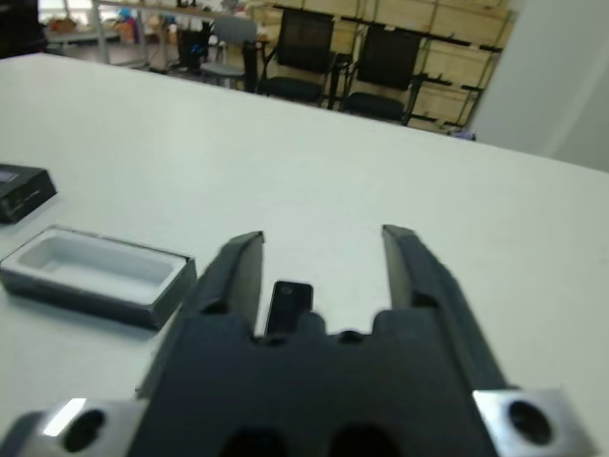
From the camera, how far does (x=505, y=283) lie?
0.251 metres

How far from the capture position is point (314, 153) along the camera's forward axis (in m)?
0.426

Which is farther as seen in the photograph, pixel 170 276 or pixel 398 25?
pixel 398 25

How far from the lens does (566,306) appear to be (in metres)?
0.237

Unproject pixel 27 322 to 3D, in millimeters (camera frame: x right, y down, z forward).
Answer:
(-162, 55, 171)

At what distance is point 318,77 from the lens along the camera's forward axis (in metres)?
2.204

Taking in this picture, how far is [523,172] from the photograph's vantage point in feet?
1.585

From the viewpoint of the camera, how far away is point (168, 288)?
179 millimetres

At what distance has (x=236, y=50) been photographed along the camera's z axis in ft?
7.916

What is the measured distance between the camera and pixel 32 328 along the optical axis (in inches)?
6.64

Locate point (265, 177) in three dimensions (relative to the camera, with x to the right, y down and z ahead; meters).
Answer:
(-0.045, -0.059, 0.350)

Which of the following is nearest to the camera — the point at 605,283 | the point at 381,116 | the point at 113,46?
the point at 605,283

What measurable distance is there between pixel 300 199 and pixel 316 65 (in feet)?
6.839

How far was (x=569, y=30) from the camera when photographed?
1.358m

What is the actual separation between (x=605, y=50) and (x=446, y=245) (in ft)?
5.439

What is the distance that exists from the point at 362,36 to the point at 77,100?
2.085m

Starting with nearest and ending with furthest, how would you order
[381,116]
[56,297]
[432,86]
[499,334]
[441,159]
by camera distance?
[56,297], [499,334], [441,159], [381,116], [432,86]

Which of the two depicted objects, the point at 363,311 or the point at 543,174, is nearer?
the point at 363,311

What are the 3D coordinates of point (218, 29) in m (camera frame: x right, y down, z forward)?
(-0.599, -1.390, 2.157)

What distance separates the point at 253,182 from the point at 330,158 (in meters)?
0.134

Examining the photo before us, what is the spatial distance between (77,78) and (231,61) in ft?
7.219

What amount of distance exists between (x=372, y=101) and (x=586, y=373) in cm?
189.9

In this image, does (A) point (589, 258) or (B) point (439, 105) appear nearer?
(A) point (589, 258)
